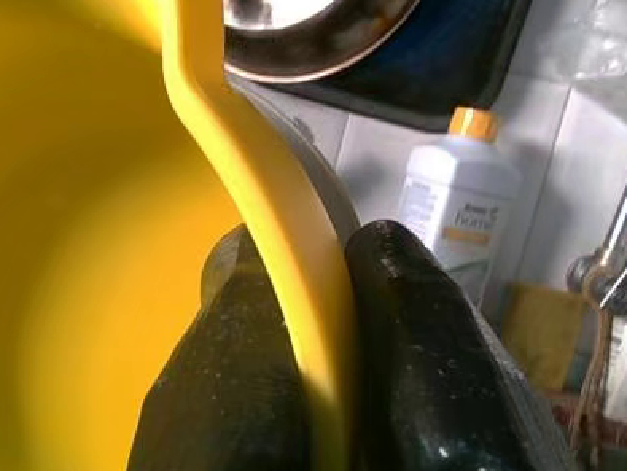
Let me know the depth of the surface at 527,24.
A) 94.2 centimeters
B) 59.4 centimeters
B
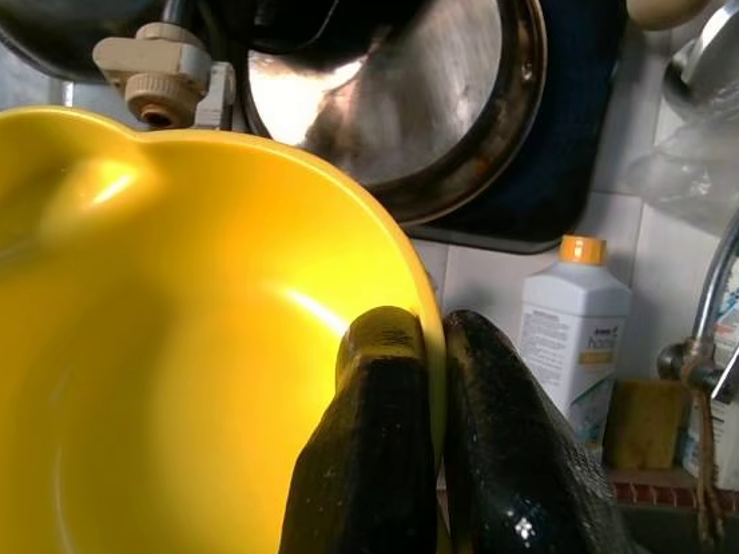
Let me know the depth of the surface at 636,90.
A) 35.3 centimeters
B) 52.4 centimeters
B
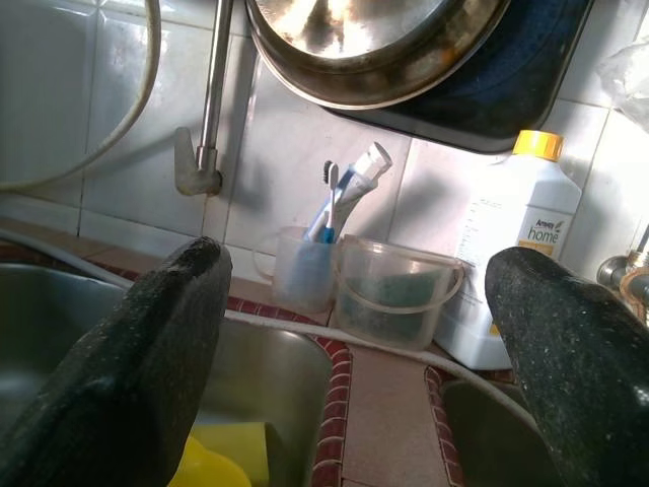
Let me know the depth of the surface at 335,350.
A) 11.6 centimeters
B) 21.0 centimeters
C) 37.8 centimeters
C
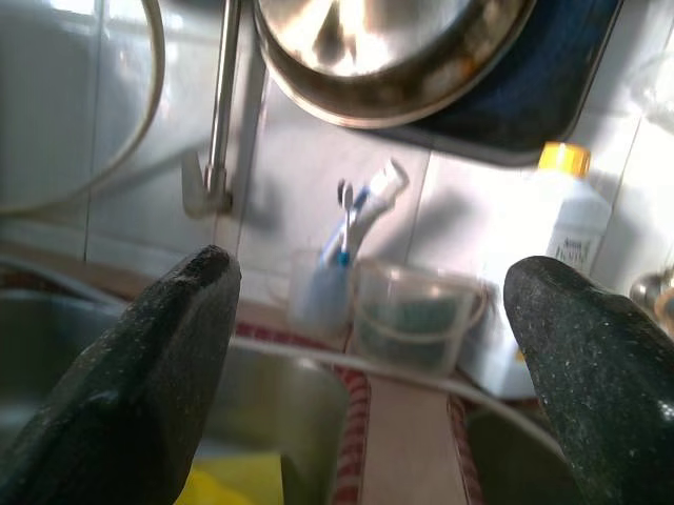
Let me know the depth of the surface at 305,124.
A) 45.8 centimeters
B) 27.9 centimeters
A
